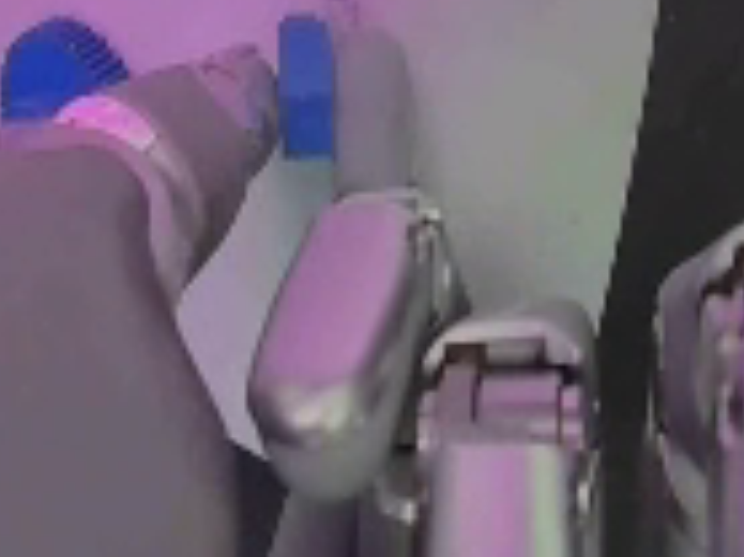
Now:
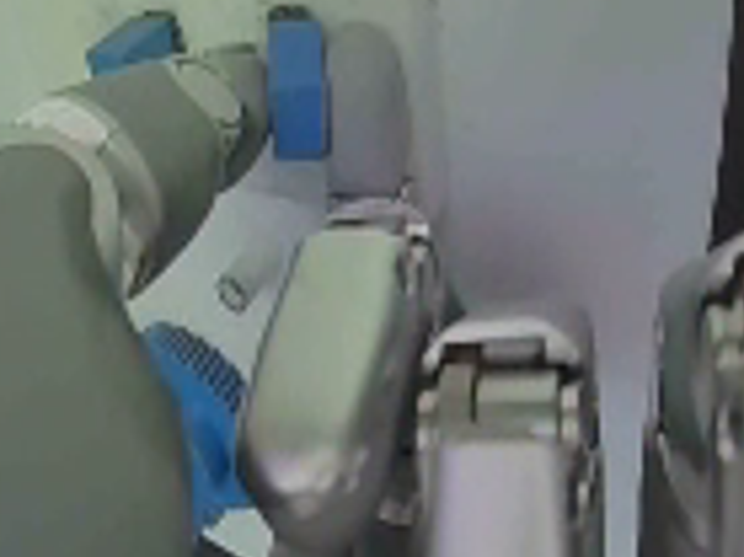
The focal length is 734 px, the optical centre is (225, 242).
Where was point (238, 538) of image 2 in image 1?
hidden
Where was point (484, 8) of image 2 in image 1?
out of view
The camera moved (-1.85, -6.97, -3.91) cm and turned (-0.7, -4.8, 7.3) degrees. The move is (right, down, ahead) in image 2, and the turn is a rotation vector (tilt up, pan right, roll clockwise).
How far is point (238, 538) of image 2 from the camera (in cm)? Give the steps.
Same point in image 1: hidden, so can't triangulate
Estimated depth ≈ 26.8 cm
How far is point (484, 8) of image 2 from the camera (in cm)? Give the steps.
Same point in image 1: out of view, so can't triangulate
Estimated depth ≈ 12.9 cm
